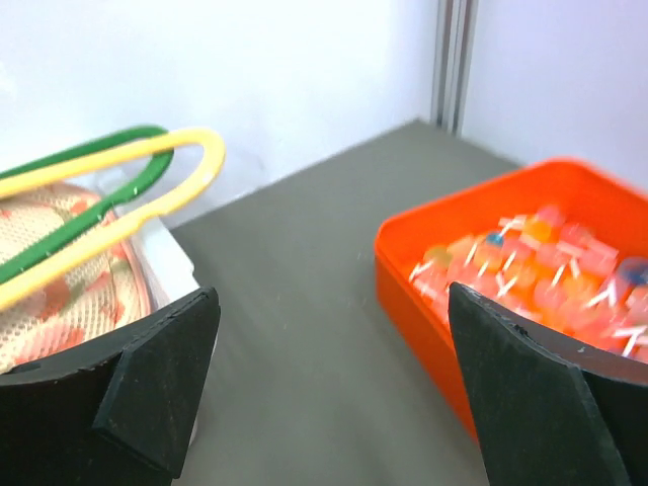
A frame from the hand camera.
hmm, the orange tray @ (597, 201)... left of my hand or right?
right
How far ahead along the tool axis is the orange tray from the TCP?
around 14.1 centimeters
